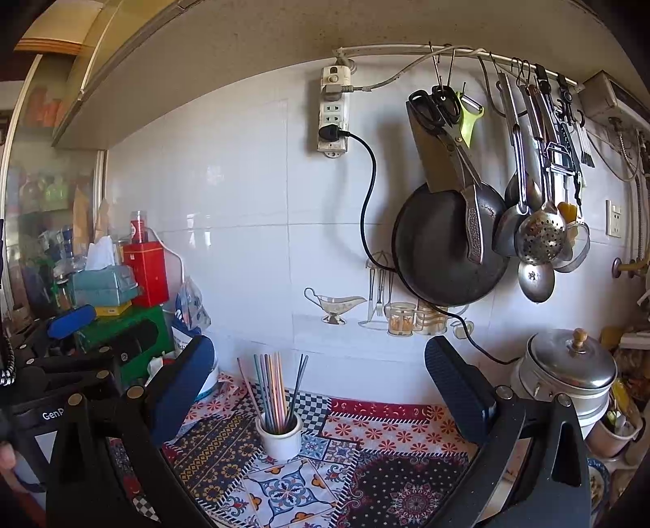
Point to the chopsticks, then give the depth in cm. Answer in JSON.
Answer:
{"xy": [274, 394], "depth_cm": 47.9}

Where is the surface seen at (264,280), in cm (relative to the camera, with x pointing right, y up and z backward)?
(-12.3, -2.7, -57.1)

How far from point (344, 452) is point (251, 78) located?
904 mm

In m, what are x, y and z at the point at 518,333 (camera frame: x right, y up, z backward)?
(0.446, -0.145, -0.410)

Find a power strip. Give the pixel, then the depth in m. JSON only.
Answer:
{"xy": [334, 110], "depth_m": 0.413}

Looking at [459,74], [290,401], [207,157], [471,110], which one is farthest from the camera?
[290,401]

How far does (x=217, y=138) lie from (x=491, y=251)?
65.2 centimetres

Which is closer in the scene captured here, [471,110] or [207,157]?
[471,110]

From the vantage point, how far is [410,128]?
40.8 centimetres

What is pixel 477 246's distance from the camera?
1.050 ft

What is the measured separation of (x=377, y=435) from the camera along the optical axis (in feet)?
1.57

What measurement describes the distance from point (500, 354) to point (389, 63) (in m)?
0.68

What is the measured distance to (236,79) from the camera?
47.9cm

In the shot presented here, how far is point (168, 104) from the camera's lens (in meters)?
0.53

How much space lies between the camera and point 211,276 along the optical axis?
62.1 centimetres

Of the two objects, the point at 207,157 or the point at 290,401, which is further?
the point at 290,401

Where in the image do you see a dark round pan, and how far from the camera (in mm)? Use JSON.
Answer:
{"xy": [443, 252], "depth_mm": 373}

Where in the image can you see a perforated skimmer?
(540, 238)

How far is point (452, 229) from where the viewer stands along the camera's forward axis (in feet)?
1.17

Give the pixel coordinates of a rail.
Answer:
(526,63)

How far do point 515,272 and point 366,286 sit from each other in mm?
324

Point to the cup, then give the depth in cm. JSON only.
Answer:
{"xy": [280, 437], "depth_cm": 39.3}

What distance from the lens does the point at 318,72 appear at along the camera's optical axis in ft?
1.41
